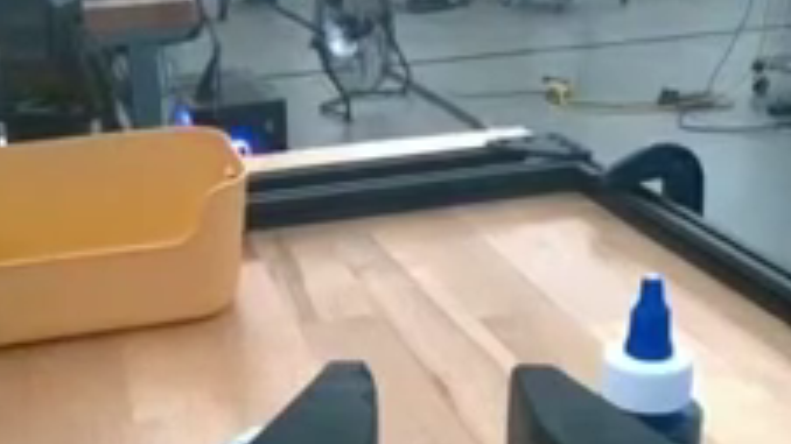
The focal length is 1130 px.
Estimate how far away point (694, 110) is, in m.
4.167
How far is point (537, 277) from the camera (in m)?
0.674
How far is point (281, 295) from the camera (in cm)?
66.3
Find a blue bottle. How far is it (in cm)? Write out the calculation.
Pixel: (642, 372)
Endpoints: (603, 381), (689, 362)
Size in pixels = sqrt((689 - 603)^2 + (381 - 362)^2) = 88 px
Actual size: about 2.7 cm
Depth = focal length * actual size / size in pixels = 1130 * 2.7 / 88 = 34.7 cm
